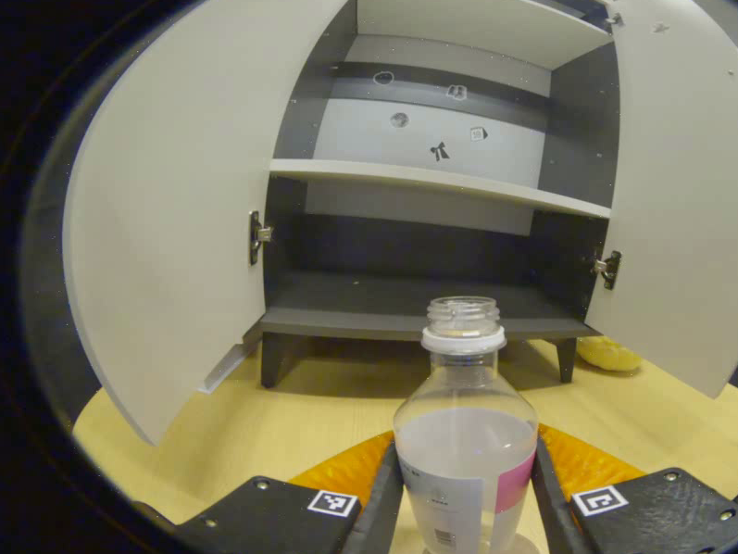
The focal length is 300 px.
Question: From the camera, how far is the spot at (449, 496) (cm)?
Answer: 7.5

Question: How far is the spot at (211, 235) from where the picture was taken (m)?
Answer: 0.114

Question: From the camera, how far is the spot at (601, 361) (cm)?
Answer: 18.9

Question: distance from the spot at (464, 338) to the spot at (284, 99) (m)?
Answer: 0.179

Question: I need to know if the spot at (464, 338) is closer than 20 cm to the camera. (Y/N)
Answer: Y

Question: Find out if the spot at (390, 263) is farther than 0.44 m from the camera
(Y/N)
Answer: N

